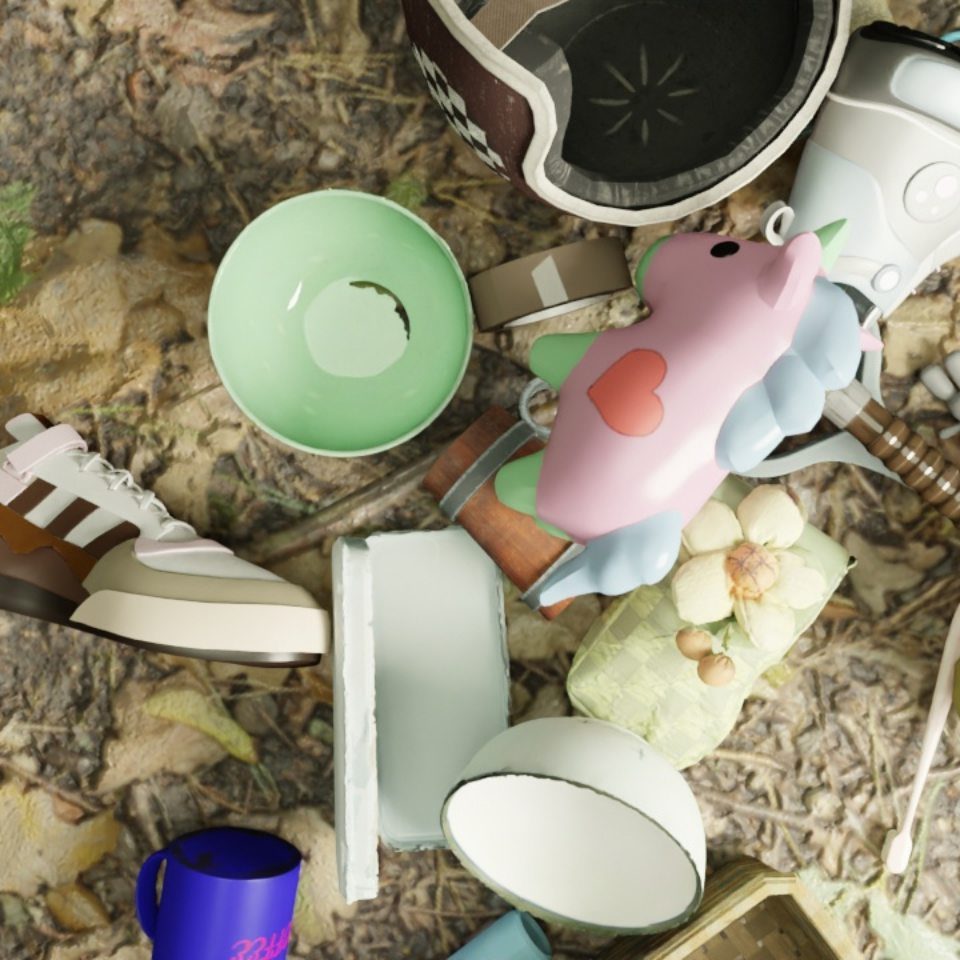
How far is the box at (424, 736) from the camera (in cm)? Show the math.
Opposite edges: (369, 535), (376, 896)
True span ≈ 21.3 cm
Span in the image = √((376 - 369)² + (896 - 535)²) = 361 px
Focal length ≈ 1220 px
Depth = focal length × true span / span in the image = 1220 × 21.3 / 361 = 72.0 cm
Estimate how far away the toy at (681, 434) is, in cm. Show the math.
Opposite edges: (539, 528), (845, 222)
True span ≈ 22.3 cm
Span in the image = √((845 - 539)² + (528 - 222)²) = 433 px
Depth = focal length × true span / span in the image = 1220 × 22.3 / 433 = 62.8 cm
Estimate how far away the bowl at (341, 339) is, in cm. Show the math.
Opposite edges: (206, 329), (476, 330)
True span ≈ 15.9 cm
Span in the image = √((476 - 206)² + (330 - 329)²) = 270 px
Depth = focal length × true span / span in the image = 1220 × 15.9 / 270 = 71.8 cm
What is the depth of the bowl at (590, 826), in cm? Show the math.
Opposite edges: (441, 826), (703, 826)
True span ≈ 15.1 cm
Span in the image = 703 - 441 = 262 px
Depth = focal length × true span / span in the image = 1220 × 15.1 / 262 = 70.3 cm
